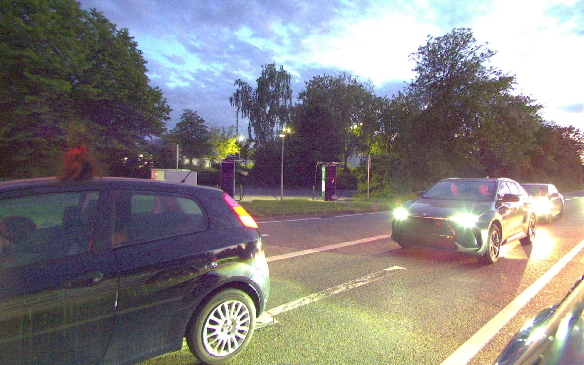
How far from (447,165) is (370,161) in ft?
24.1

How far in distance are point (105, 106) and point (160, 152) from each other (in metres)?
15.5

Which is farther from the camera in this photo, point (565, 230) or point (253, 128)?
point (253, 128)

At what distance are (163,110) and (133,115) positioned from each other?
130 inches

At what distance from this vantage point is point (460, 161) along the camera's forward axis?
29.2 meters

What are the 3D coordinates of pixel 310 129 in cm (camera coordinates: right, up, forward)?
(266, 577, 3657)

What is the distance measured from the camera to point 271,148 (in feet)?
113

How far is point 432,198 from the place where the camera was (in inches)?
265

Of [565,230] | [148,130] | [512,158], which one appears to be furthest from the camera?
[512,158]

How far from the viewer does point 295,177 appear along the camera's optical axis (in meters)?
35.5

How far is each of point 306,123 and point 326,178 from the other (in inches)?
789

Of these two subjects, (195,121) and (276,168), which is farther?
(195,121)

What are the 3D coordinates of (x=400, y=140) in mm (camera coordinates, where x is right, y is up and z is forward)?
(19865, 6545, 53510)

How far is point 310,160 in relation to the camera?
34845mm

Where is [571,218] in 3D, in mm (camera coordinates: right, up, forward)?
(11620, -1555, 12361)

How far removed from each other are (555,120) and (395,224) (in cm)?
5896

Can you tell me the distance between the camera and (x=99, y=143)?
18300 mm

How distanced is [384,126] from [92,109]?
52.7 meters

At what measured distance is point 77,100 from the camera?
1859cm

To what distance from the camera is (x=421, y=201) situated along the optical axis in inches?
255

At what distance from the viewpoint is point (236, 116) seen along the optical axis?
34.8 m

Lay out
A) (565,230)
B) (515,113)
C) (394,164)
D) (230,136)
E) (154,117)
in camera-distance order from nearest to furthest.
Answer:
(565,230) → (154,117) → (394,164) → (515,113) → (230,136)
